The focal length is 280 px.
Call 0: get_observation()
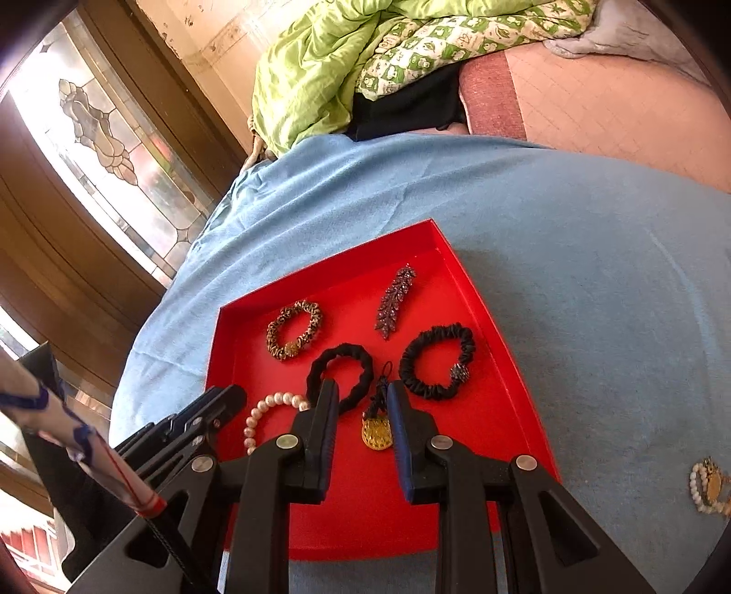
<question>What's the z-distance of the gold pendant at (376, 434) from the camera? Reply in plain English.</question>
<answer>The gold pendant at (376, 434) sits 0.173m from the camera.</answer>
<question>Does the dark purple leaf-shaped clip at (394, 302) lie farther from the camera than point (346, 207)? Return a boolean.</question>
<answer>False</answer>
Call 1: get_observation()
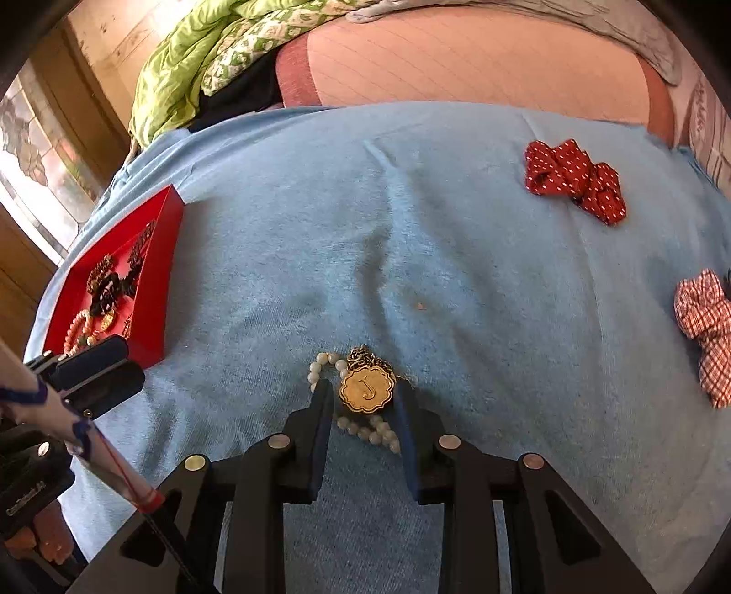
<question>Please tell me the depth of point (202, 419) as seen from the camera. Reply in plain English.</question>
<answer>The range from the camera to point (202, 419) is 0.136m.</answer>
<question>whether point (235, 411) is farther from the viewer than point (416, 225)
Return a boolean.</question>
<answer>False</answer>
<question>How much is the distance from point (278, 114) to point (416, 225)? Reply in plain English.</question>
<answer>The straight-line distance between point (278, 114) and point (416, 225) is 0.409m.</answer>
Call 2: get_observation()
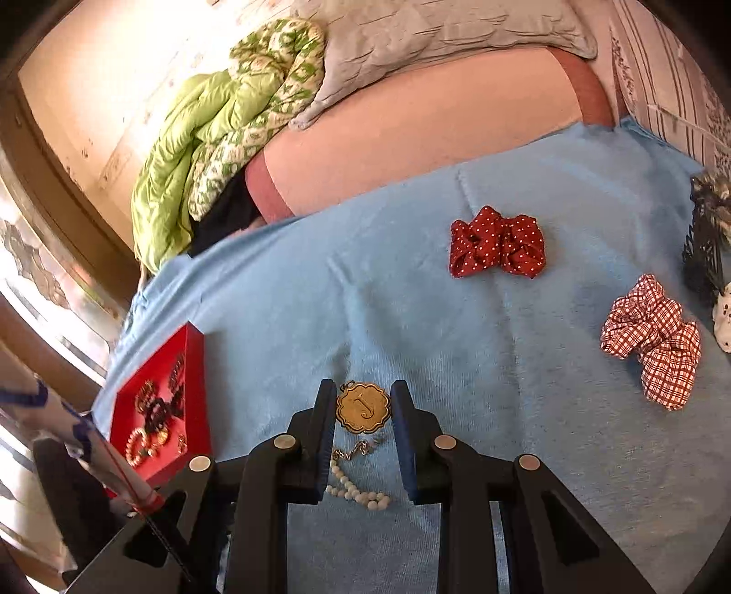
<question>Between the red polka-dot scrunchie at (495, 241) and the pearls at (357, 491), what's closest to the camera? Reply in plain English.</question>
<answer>Between the red polka-dot scrunchie at (495, 241) and the pearls at (357, 491), the one that comes first in depth is the pearls.</answer>
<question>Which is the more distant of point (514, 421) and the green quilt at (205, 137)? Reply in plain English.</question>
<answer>Comparing how far point (514, 421) and the green quilt at (205, 137) are from the camera, the farther is the green quilt at (205, 137).</answer>
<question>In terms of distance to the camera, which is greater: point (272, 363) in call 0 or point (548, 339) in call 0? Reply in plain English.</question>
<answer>Seen from the camera, of point (272, 363) in call 0 and point (548, 339) in call 0 the further one is point (272, 363) in call 0.</answer>
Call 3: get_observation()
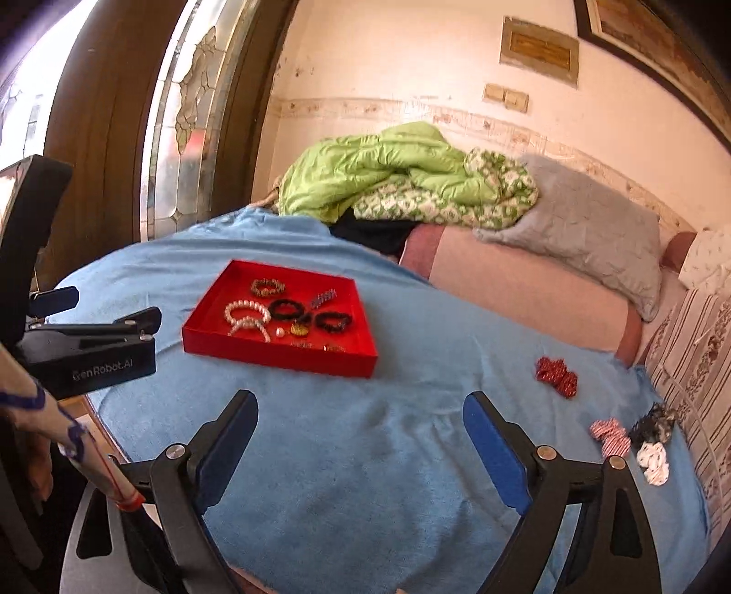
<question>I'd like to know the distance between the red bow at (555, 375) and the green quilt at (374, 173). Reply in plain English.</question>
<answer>As the crow flies, the red bow at (555, 375) to the green quilt at (374, 173) is 0.743m.</answer>
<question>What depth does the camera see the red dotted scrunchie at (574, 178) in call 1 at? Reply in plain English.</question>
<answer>The camera is separated from the red dotted scrunchie at (574, 178) in call 1 by 0.137m.</answer>
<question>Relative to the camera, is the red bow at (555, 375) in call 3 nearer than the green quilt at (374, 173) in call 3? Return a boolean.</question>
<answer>True</answer>
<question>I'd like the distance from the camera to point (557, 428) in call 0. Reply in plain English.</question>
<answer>The distance between the camera and point (557, 428) in call 0 comes out to 0.134m.</answer>
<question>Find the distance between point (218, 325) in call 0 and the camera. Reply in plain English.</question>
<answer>Point (218, 325) in call 0 appears at a camera distance of 0.262m.</answer>
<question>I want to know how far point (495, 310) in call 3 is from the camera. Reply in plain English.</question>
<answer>Looking through the camera, point (495, 310) in call 3 is about 0.693m away.</answer>
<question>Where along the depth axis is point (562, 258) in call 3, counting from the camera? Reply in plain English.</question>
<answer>Point (562, 258) in call 3 is at a depth of 0.617m.</answer>
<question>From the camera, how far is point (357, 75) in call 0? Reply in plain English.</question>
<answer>Judging by eye, point (357, 75) in call 0 is 0.409m from the camera.</answer>
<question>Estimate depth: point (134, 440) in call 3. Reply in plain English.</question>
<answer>The camera is separated from point (134, 440) in call 3 by 0.178m.</answer>
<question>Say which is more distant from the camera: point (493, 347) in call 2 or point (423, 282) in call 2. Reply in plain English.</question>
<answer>Ranking point (493, 347) in call 2 and point (423, 282) in call 2 by depth, the farther comes out as point (423, 282) in call 2.</answer>
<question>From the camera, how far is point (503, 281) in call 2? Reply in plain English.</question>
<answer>Point (503, 281) in call 2 lies at roughly 0.217m from the camera.</answer>
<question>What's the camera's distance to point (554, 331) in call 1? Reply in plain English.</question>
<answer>The camera sees point (554, 331) in call 1 at a depth of 0.122m.</answer>
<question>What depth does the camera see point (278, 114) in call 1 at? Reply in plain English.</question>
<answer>The distance between the camera and point (278, 114) in call 1 comes out to 0.390m.</answer>
